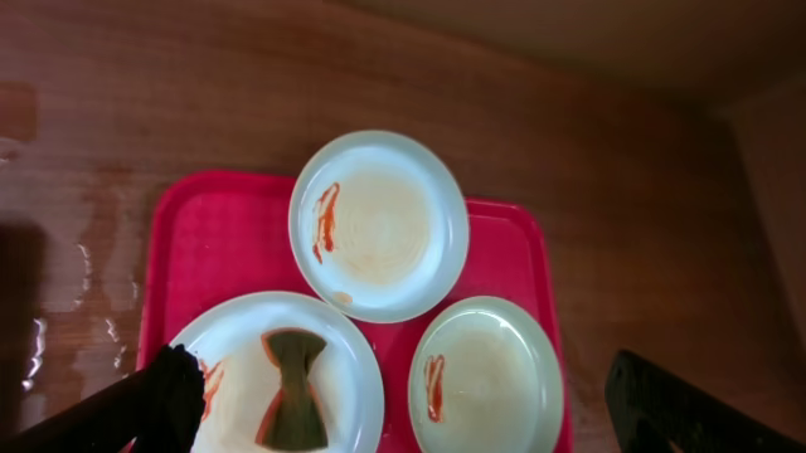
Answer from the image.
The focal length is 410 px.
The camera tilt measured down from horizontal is 61°.
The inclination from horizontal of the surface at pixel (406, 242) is 6°.
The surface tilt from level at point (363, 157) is 39°.
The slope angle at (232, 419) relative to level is 1°.
